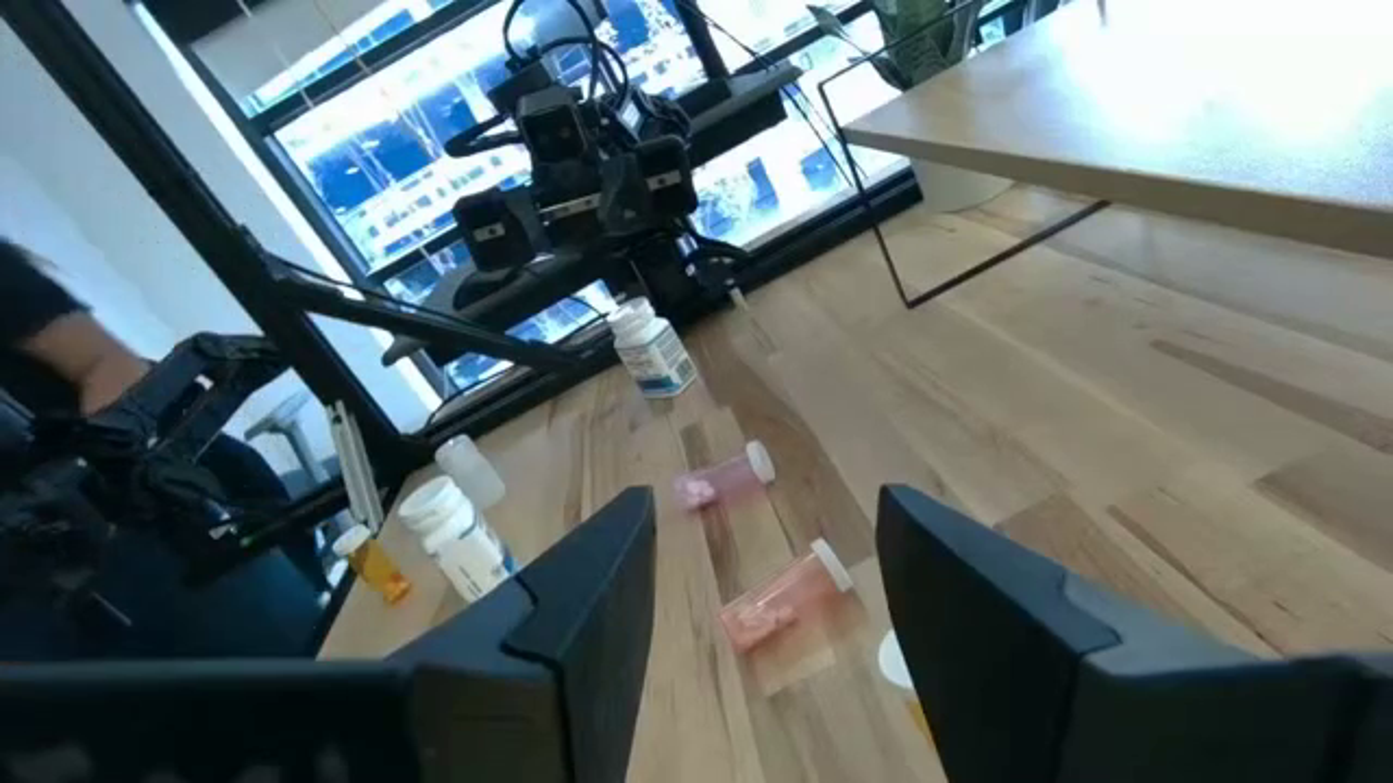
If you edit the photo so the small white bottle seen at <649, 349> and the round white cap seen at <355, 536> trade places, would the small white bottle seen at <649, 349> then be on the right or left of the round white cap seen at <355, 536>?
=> Left
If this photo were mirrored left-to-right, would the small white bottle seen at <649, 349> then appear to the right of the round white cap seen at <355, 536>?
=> No
